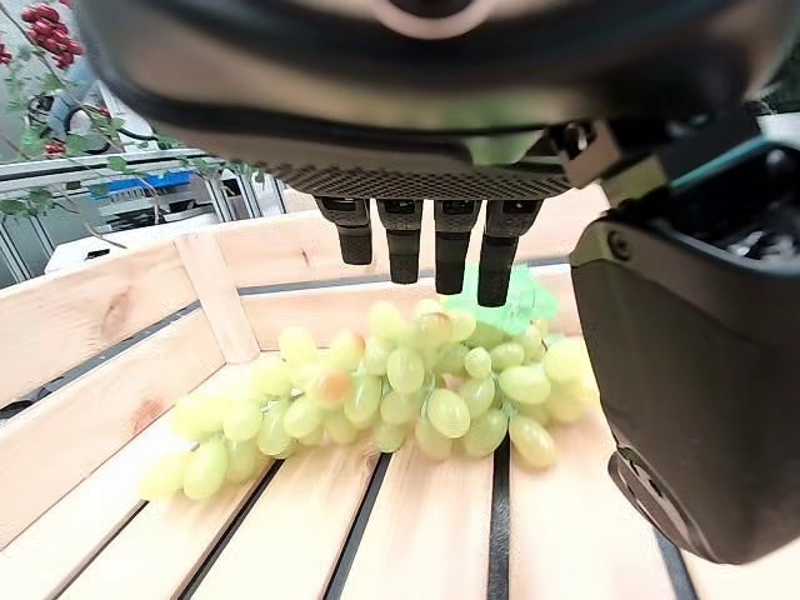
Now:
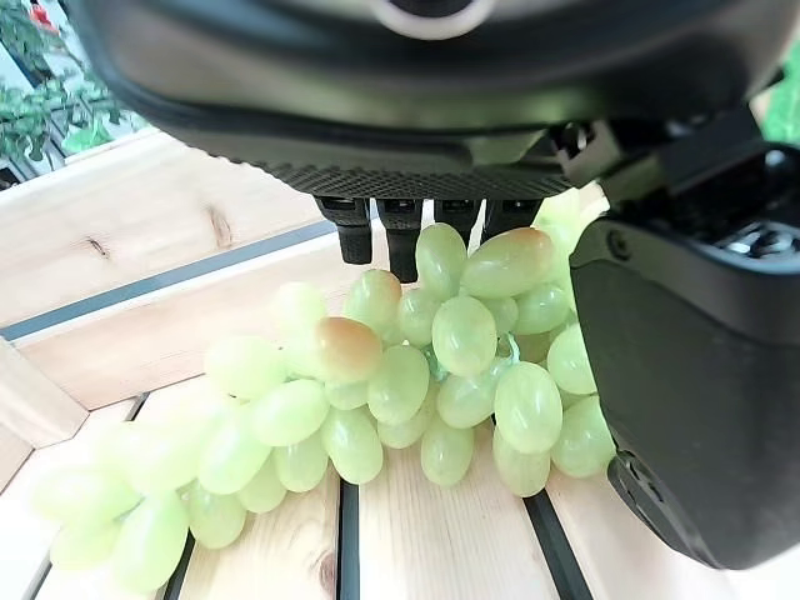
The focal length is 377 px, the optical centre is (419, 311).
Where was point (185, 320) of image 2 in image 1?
[334, 311]
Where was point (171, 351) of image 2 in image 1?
[319, 328]
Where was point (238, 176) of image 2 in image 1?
hidden
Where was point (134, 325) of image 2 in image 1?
[306, 306]
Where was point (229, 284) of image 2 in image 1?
[366, 295]
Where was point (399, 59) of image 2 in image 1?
on the gripper
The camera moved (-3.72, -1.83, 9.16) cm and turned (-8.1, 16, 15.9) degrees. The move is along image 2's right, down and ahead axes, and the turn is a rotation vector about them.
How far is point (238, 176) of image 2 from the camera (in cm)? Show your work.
In image 1: hidden, so can't triangulate
Estimated depth ≈ 19.6 cm
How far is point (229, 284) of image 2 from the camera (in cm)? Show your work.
In image 1: (366, 295)
Lens distortion: small
With the camera's turn undone = (366, 295) rotated by (8.1, -16, -15.9) degrees = (240, 270)
Disparity in y = 270 − 284 = -14 px
Pixels from centre = 270 − 311 = -41 px
Depth = (focal length × move down − pixels from centre × move ahead) ÷ disparity = (377 × (-1.83) − (-41) × 9.16) ÷ (-14) = (-689.91 − (-375.56)) ÷ (-14) = -314.35 ÷ (-14) = 22.5 cm
